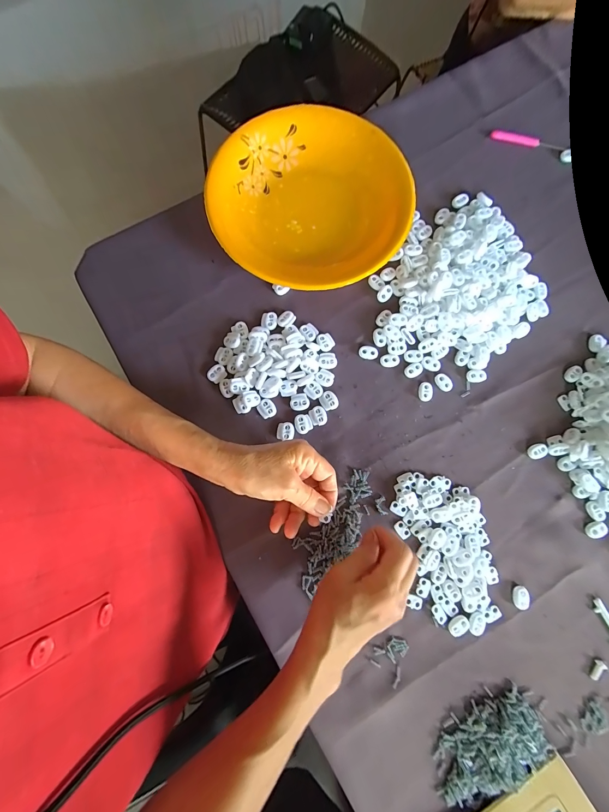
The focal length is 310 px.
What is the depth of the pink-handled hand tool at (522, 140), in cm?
42.6
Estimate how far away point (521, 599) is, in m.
0.324
